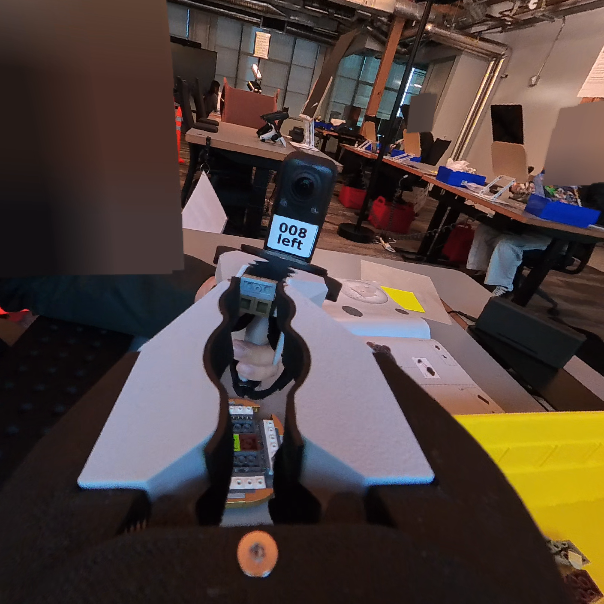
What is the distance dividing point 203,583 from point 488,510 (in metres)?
0.048

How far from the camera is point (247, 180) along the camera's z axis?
195.6 centimetres

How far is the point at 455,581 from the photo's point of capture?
4.9 cm

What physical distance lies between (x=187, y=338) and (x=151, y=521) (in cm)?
5.1

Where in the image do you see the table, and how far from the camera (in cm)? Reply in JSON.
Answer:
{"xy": [459, 290], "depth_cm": 76.8}

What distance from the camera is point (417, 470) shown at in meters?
0.067

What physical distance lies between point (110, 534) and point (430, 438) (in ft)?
0.203

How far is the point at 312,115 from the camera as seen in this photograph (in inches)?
76.45

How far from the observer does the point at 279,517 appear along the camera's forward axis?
0.239 m

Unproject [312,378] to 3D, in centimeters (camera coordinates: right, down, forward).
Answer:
(0.2, 1.9, 8.7)

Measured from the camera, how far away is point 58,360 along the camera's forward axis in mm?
287

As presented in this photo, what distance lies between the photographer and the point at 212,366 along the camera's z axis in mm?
92

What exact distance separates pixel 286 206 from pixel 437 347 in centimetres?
33.9

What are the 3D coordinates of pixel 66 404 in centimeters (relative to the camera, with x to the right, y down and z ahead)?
(-18.8, 8.2, 25.1)

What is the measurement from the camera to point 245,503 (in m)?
0.238
